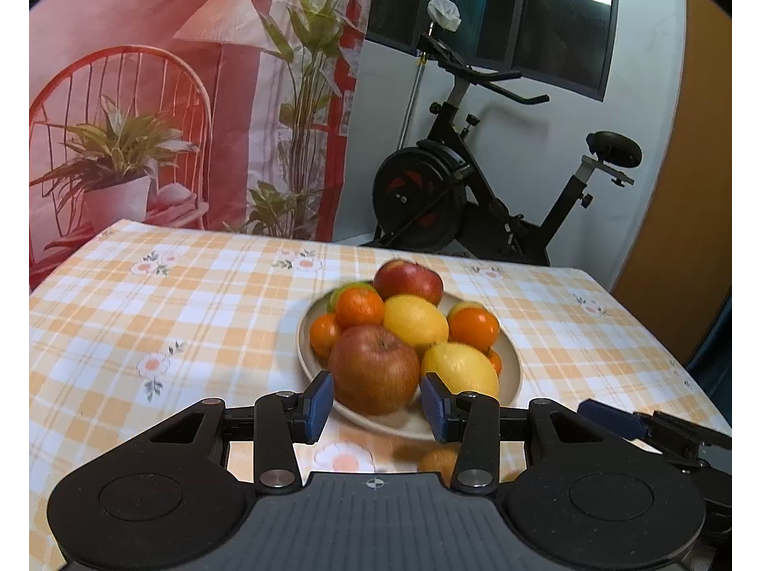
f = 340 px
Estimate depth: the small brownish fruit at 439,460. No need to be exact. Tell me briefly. Around 7 inches.
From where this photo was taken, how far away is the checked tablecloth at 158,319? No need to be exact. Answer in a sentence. I'd estimate 11 inches.
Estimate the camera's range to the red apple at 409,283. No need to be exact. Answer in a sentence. I'd say 12 inches.
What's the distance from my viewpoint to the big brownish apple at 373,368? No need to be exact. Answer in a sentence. The big brownish apple at 373,368 sits about 8 inches away.
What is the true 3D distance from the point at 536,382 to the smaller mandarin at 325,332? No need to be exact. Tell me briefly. Best guess: 8 inches.
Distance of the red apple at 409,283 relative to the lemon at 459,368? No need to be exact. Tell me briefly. Estimated: 4 inches.
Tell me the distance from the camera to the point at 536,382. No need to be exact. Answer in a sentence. It's roughly 12 inches from the lens.
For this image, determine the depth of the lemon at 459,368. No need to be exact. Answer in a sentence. I'd say 9 inches.
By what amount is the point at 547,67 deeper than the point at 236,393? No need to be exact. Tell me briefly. Close to 37 inches.
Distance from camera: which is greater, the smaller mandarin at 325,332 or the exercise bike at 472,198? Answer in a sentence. It would be the exercise bike.
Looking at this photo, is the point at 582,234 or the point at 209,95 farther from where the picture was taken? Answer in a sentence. That would be the point at 582,234.
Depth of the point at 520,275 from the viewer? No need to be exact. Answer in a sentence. The depth is 20 inches.
